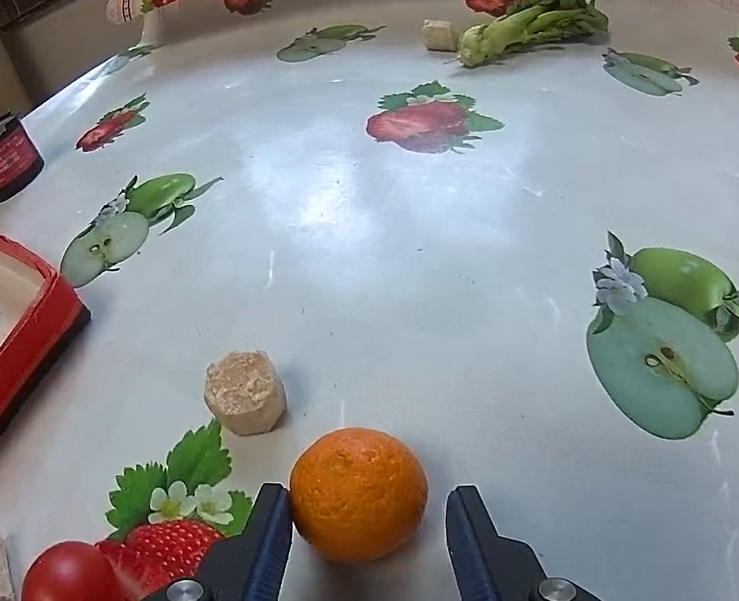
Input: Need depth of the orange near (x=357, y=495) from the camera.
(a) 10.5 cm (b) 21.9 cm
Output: a
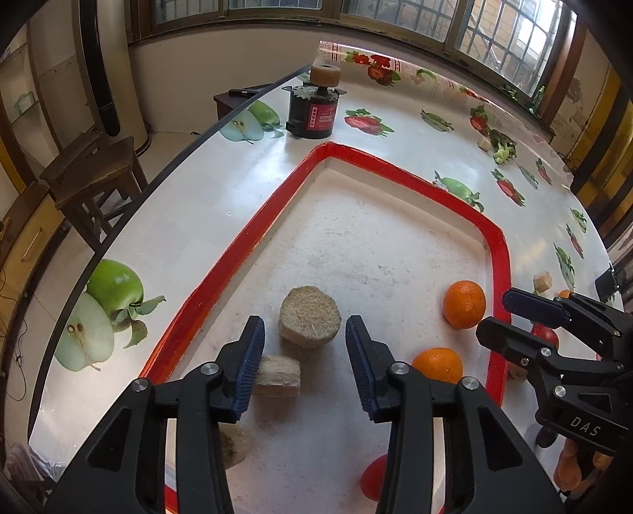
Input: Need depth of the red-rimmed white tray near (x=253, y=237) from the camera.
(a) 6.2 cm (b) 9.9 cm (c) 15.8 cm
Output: c
